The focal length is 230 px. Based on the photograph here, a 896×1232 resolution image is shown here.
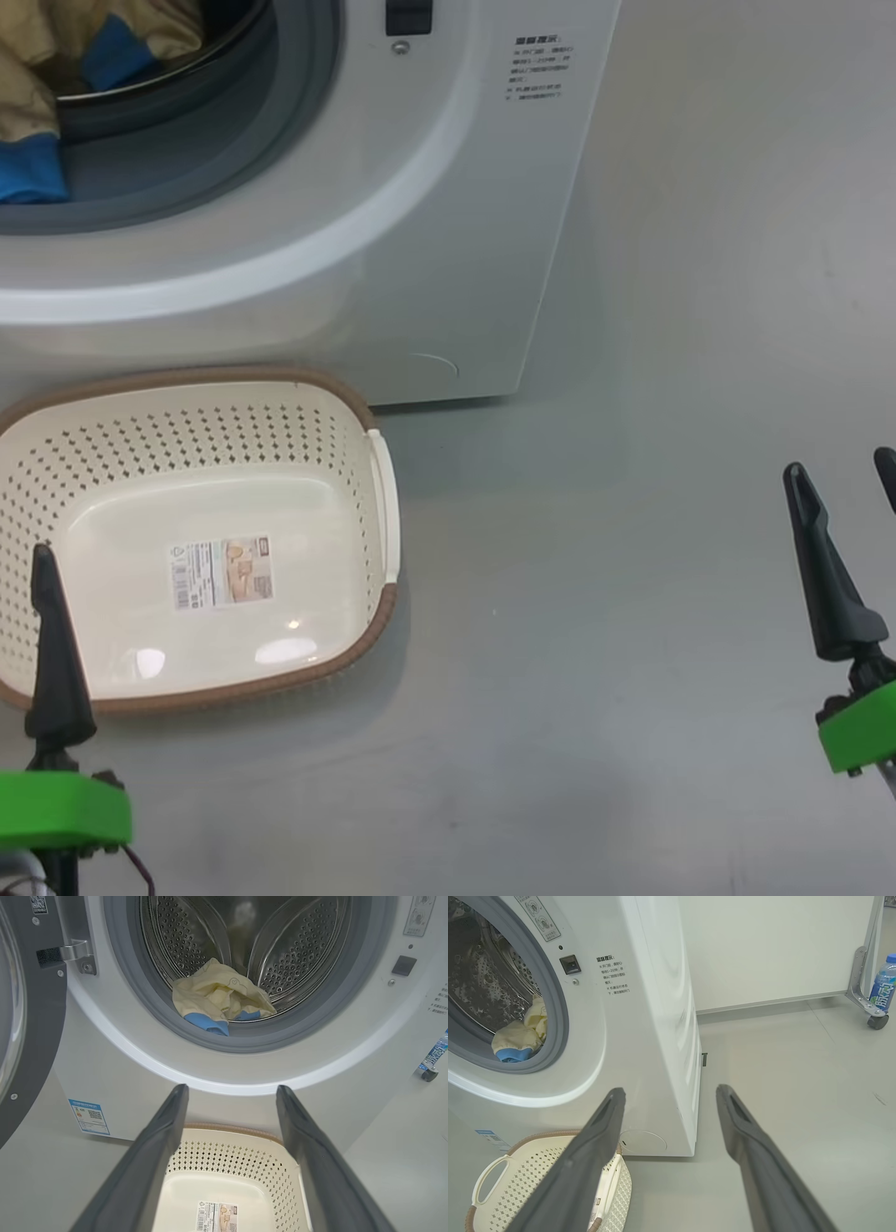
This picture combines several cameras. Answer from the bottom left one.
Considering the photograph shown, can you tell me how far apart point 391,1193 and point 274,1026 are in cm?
51.0

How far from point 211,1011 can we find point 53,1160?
452mm

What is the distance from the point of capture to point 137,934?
0.969 feet

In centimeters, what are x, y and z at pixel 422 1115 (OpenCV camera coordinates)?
(68.7, 17.8, 75.7)

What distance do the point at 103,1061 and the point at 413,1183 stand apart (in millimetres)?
757

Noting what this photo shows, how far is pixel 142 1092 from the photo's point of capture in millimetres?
411

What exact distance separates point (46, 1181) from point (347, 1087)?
0.584m

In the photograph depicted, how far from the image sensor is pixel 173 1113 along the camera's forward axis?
0.090 metres

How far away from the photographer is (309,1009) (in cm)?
32.4

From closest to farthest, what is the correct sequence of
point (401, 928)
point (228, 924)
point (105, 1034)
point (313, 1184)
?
1. point (313, 1184)
2. point (401, 928)
3. point (105, 1034)
4. point (228, 924)

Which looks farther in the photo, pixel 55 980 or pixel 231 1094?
pixel 231 1094

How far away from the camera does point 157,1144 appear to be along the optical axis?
77 mm

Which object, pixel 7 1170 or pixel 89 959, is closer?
pixel 89 959

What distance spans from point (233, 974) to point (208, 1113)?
0.264m

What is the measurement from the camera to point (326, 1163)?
6.5 centimetres

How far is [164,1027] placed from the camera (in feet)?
1.151

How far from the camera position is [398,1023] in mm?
292

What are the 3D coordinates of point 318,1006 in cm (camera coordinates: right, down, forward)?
(13.0, -7.9, 30.9)

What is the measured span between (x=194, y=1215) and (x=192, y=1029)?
1.153 feet

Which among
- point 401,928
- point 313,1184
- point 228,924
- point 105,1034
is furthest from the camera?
point 228,924

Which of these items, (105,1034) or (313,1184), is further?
(105,1034)

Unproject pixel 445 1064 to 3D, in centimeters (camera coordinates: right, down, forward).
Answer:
(108.1, 0.7, 104.8)

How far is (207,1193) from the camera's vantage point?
0.470 metres
